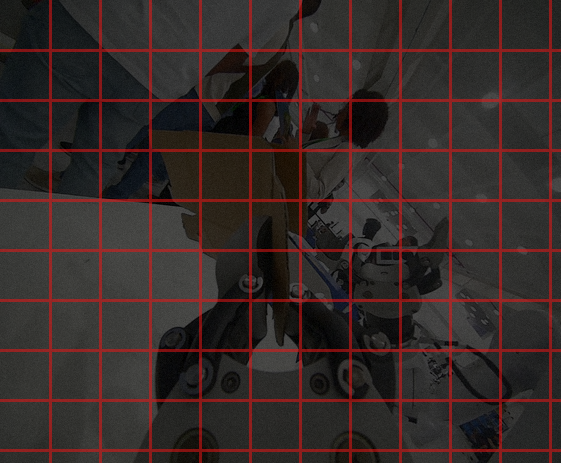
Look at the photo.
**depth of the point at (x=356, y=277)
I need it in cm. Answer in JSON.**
{"result_cm": 25.2}

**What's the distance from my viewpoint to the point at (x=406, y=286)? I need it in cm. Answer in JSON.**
{"result_cm": 22.6}

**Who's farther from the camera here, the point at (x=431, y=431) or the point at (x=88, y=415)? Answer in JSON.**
{"result": "point at (x=431, y=431)"}

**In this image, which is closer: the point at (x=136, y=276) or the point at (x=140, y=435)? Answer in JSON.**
{"result": "point at (x=140, y=435)"}

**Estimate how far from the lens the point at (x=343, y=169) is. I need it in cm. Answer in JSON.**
{"result_cm": 102.5}

